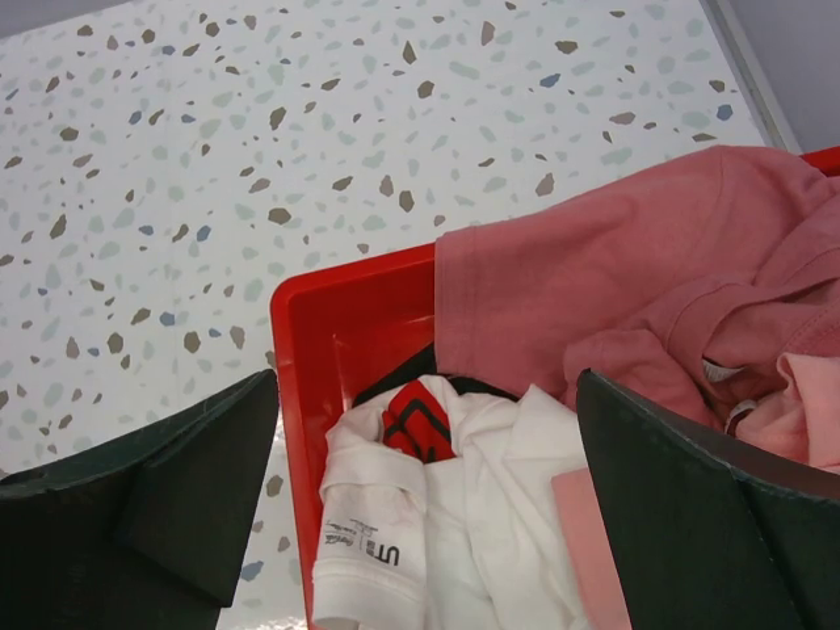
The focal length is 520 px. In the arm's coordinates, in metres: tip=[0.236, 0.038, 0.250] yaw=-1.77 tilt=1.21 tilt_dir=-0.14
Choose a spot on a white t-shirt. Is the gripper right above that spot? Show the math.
White t-shirt: pixel (460, 525)
Where the gripper would land: (472, 443)
Error right in the image ≈ -0.009 m
Error up in the image ≈ -0.047 m
Image right, in the arm's axes = (cos(yaw), sin(yaw)) = (cos(-1.77), sin(-1.77)) = (-0.198, -0.980)
Image up, in the arm's axes = (-sin(yaw), cos(yaw)) = (0.980, -0.198)
Move = error right · image right + error up · image up = -0.009 · (-0.198, -0.980) + (-0.047) · (0.980, -0.198) = (-0.044, 0.018) m
New position = tip + move = (0.236, 0.038) + (-0.044, 0.018) = (0.192, 0.056) m
Distance to move = √((-0.044)² + 0.018²) = 0.048 m
Lined up (within 0.02 m)? 0.048 ≥ 0.02, so no
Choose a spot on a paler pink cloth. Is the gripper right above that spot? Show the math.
Paler pink cloth: pixel (802, 408)
Where the gripper would land: (472, 443)
Error right in the image ≈ 0.147 m
Error up in the image ≈ 0.004 m
Image right, in the arm's axes = (cos(yaw), sin(yaw)) = (cos(-1.77), sin(-1.77)) = (-0.198, -0.980)
Image up, in the arm's axes = (-sin(yaw), cos(yaw)) = (0.980, -0.198)
Move = error right · image right + error up · image up = 0.147 · (-0.198, -0.980) + 0.004 · (0.980, -0.198) = (-0.025, -0.145) m
New position = tip + move = (0.236, 0.038) + (-0.025, -0.145) = (0.211, -0.107) m
Distance to move = √((-0.025)² + (-0.145)²) = 0.147 m
Lined up (within 0.02 m)? 0.147 ≥ 0.02, so no
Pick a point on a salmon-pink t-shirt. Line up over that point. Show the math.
Salmon-pink t-shirt: pixel (618, 289)
Where the gripper would land: (472, 443)
Error right in the image ≈ 0.095 m
Error up in the image ≈ 0.094 m
Image right, in the arm's axes = (cos(yaw), sin(yaw)) = (cos(-1.77), sin(-1.77)) = (-0.198, -0.980)
Image up, in the arm's axes = (-sin(yaw), cos(yaw)) = (0.980, -0.198)
Move = error right · image right + error up · image up = 0.095 · (-0.198, -0.980) + 0.094 · (0.980, -0.198) = (0.073, -0.112) m
New position = tip + move = (0.236, 0.038) + (0.073, -0.112) = (0.309, -0.074) m
Distance to move = √(0.073² + (-0.112)²) = 0.134 m
Lined up before moving (within 0.02 m)? 0.134 ≥ 0.02, so no
